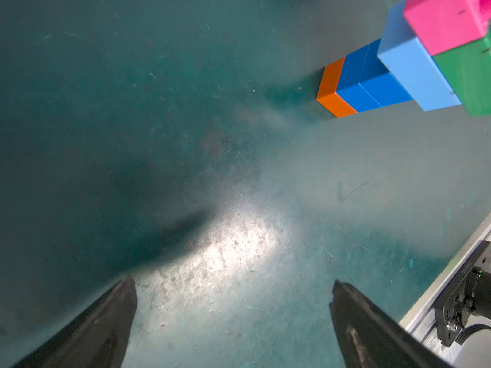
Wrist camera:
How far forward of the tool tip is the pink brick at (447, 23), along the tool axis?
4.0cm.
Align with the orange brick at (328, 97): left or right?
Right.
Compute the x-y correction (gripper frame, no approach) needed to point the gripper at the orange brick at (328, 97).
Right 7.4cm; up 6.8cm.
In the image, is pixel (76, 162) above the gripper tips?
Yes.
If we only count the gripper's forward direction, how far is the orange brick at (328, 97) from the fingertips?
11.1cm.
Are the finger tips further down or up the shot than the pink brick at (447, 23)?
Down.
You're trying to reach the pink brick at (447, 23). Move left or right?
Right.
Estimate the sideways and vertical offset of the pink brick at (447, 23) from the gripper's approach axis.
Right 8.7cm; up 10.3cm.
